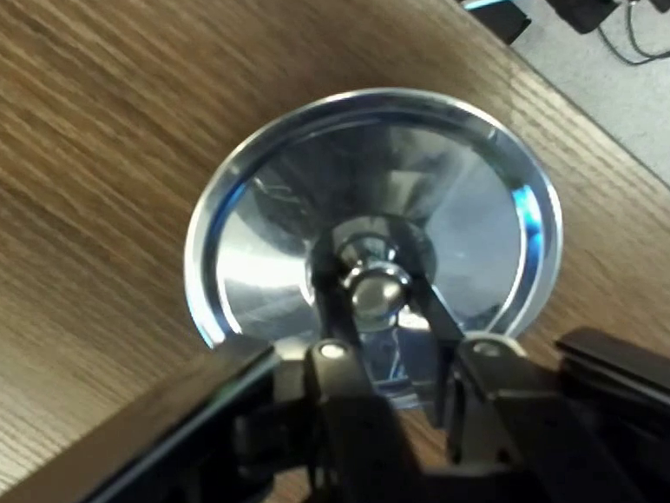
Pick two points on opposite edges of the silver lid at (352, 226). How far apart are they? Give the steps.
Physical span ~ 9.6 cm
Edges: (209, 185), (552, 285)
Span in pixels = sqrt((552 - 209)**2 + (285 - 185)**2) = 357 px
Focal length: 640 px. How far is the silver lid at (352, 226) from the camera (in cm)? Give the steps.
Distance = focal length * physical span / span in pixels = 640 * 9.6 / 357 = 17.2 cm
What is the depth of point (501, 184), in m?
0.163
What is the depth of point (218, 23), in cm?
16.0
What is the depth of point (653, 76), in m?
0.857
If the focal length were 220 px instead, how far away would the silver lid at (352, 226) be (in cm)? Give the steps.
Distance = focal length * physical span / span in pixels = 220 * 9.6 / 357 = 5.9 cm
